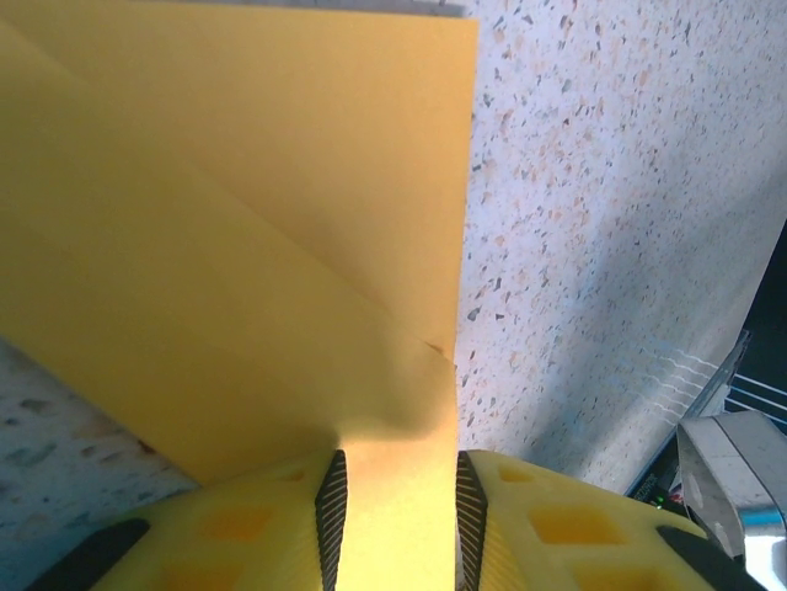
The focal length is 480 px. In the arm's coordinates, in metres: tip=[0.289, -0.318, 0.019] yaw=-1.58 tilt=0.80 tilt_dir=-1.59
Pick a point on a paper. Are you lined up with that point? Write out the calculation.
Paper: at (246, 245)
Where the gripper would land if it went straight down: (372, 449)
Offset right in the picture ~ -0.019 m
Offset up in the picture ~ 0.050 m
Picture right, in the arm's axes = (cos(yaw), sin(yaw)) = (cos(-1.58), sin(-1.58)) = (-0.009, -1.000)
Picture up, in the arm's axes = (-sin(yaw), cos(yaw)) = (1.000, -0.009)
Move = offset right * picture right + offset up * picture up = -0.019 * (-0.009, -1.000) + 0.050 * (1.000, -0.009) = (0.050, 0.019) m
Target = tip + move = (0.289, -0.318) + (0.050, 0.019) = (0.339, -0.299) m
Length of the move = sqrt(0.050**2 + 0.019**2) = 0.053 m
Lined up (within 0.02 m)? 0.053 >= 0.02, so no
